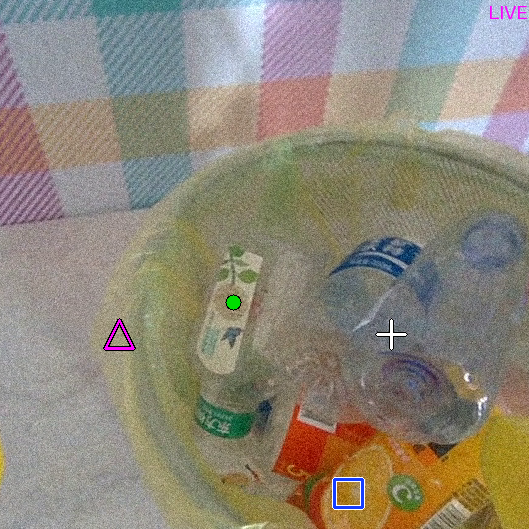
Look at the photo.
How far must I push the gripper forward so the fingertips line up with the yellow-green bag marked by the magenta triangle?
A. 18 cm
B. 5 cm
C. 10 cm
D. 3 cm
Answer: C
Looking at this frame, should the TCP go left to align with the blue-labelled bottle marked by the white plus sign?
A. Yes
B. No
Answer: B
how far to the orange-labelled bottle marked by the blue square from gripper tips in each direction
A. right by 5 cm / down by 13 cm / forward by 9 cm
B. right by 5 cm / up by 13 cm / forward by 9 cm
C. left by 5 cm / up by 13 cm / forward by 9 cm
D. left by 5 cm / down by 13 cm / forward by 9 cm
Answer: A
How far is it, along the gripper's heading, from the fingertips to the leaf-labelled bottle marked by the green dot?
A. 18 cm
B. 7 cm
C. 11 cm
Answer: A
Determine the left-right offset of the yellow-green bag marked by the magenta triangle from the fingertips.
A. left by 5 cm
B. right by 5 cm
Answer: A
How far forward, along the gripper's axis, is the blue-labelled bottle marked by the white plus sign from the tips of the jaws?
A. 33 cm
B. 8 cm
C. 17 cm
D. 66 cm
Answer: B
